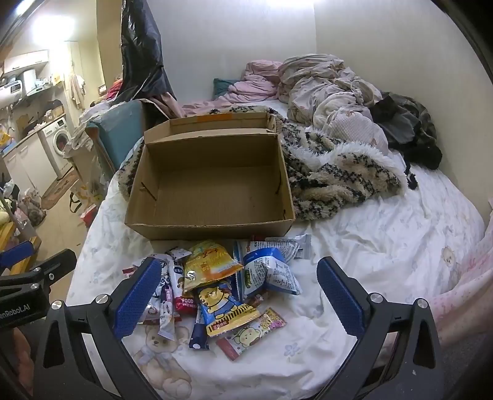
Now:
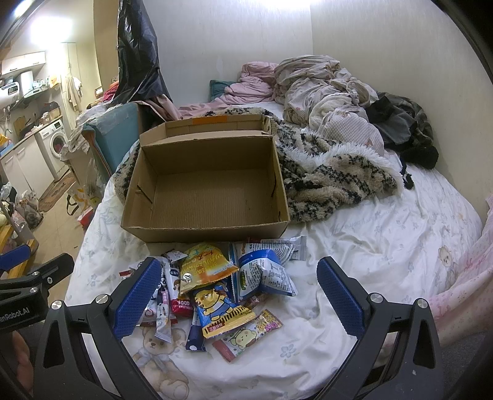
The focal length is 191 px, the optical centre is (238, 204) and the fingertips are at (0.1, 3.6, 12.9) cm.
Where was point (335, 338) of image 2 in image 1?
[339, 337]
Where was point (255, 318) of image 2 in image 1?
[259, 316]
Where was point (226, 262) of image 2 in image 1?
[230, 260]
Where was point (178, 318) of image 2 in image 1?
[182, 316]
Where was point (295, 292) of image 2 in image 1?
[299, 291]
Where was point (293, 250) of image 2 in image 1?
[298, 248]
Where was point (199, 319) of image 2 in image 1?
[203, 317]
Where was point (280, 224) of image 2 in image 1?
[285, 222]
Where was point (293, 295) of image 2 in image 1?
[298, 293]
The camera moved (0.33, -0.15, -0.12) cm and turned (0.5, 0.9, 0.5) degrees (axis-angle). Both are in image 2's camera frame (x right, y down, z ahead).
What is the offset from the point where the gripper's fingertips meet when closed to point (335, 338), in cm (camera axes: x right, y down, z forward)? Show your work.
Same point in image 1: (339, 337)
Lens distortion: too large to triangulate
Depth ~ 19.3 cm
Right of the camera ~ 13.7 cm
Down from the camera ~ 19.0 cm
From the fingertips = (right, down, depth) - fingertips = (13.7, 19.0, 19.3) - (0.1, 3.6, 12.9) = (13.6, 15.4, 6.4) cm
Is that point where the fingertips would close? no
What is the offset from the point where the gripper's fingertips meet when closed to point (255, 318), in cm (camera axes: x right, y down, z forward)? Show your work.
Same point in image 1: (259, 316)
Lens distortion: too large to triangulate
Depth ~ 23.3 cm
Right of the camera ~ 2.4 cm
Down from the camera ~ 16.0 cm
From the fingertips = (right, down, depth) - fingertips = (2.4, 16.0, 23.3) - (0.1, 3.6, 12.9) = (2.3, 12.4, 10.4) cm
Is that point where the fingertips would close? no
